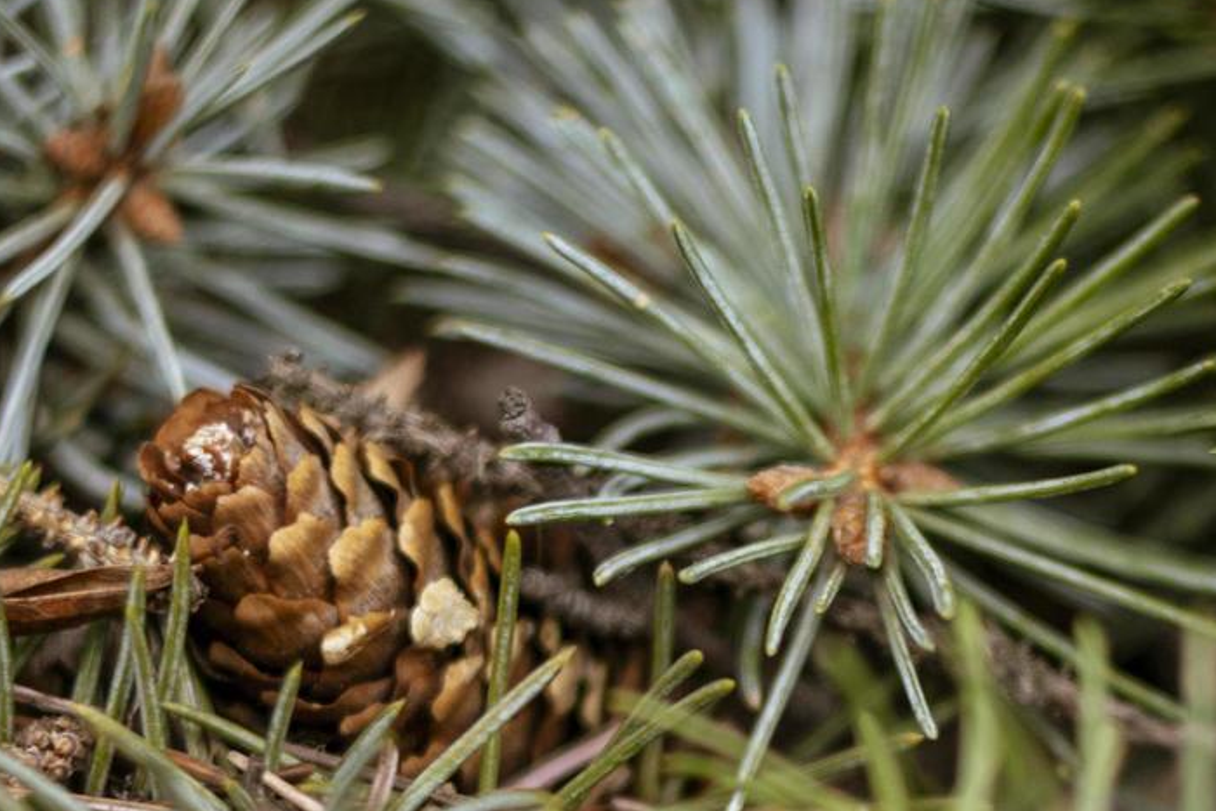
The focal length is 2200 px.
Could a parallel gripper set to 4 centimeters close around the brown pine cone near (346, 572)? yes
